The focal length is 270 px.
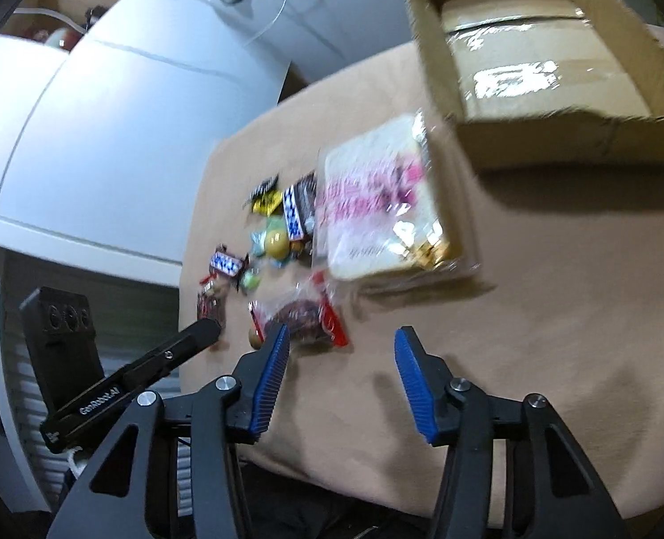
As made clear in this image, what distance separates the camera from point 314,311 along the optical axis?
0.21 meters

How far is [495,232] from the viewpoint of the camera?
0.510ft

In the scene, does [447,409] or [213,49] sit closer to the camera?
[447,409]

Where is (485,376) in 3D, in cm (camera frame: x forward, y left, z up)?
(14.7, -9.9, -7.1)

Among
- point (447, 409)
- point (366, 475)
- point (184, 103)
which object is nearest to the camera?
point (447, 409)

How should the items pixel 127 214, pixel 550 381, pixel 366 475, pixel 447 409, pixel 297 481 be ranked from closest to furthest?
pixel 447 409 < pixel 550 381 < pixel 366 475 < pixel 297 481 < pixel 127 214

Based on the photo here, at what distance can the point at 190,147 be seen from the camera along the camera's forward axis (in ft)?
1.39

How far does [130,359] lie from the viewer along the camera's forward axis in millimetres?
438

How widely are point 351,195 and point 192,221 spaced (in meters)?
0.35

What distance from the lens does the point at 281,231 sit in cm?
25.4

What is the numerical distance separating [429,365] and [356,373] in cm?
13.0

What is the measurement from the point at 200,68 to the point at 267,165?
0.36 metres

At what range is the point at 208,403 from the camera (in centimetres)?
6.7

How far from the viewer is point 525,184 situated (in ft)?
0.47

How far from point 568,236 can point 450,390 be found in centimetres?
13.7

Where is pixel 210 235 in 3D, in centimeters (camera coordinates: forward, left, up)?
(37.4, 18.0, 5.0)

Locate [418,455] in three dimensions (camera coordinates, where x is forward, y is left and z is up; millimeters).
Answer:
(162, -63, -141)

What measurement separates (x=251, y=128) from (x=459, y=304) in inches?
14.27

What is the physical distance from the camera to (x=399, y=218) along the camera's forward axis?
16.3cm

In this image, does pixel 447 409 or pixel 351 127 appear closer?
pixel 447 409

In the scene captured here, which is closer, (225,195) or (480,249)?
(480,249)

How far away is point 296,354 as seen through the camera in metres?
0.24

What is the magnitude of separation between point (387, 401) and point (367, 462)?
0.06m
